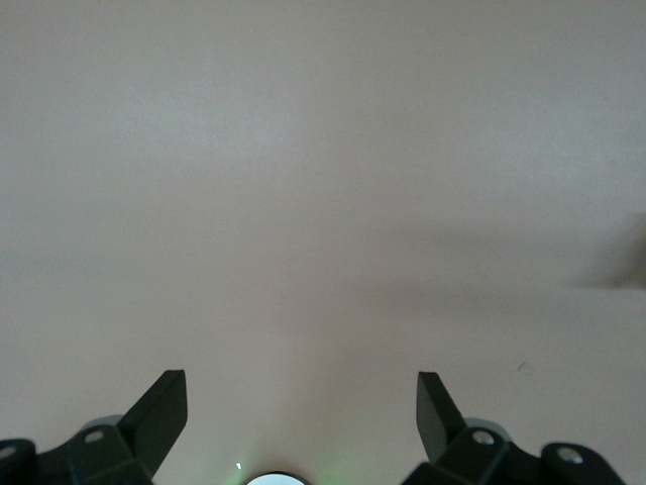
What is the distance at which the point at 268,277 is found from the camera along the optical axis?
62.4 cm

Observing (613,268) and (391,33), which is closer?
(391,33)

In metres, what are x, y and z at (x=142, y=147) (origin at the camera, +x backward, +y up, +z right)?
(-0.591, 0.152, -0.278)

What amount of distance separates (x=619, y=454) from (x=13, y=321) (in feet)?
3.45

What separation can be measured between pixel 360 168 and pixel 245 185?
0.18m

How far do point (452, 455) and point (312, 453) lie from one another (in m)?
0.66

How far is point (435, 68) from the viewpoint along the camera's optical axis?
21.89 inches

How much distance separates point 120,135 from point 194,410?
1.535 feet

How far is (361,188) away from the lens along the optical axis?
0.59 meters

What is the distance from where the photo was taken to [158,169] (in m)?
0.60

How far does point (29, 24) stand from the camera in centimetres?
56.3

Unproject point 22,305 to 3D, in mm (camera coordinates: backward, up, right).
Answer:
(-647, -98, -507)

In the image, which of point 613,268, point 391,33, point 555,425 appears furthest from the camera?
point 555,425

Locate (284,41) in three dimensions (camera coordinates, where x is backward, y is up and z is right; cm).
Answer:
(-55.6, 29.3, -6.0)

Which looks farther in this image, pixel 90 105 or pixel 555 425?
pixel 555 425

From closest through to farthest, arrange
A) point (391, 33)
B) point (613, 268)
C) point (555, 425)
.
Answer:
point (391, 33) < point (613, 268) < point (555, 425)

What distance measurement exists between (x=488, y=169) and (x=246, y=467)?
0.65 metres

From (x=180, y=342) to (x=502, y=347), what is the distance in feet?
1.74

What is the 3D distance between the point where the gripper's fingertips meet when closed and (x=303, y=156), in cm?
46.6

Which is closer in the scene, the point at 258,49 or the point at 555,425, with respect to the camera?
the point at 258,49

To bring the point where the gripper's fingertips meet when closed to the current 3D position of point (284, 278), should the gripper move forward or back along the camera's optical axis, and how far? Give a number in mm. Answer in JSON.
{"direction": "forward", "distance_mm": 460}

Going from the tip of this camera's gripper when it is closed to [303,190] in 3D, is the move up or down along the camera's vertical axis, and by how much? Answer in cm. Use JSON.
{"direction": "up", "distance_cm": 14.8}

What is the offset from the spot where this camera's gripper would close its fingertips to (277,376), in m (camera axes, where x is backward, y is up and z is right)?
(-0.493, -0.156, -0.072)

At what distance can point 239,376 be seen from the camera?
66.0 cm

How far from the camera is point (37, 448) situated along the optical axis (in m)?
0.70

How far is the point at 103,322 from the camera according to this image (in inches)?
25.55

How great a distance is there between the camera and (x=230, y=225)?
0.61 meters
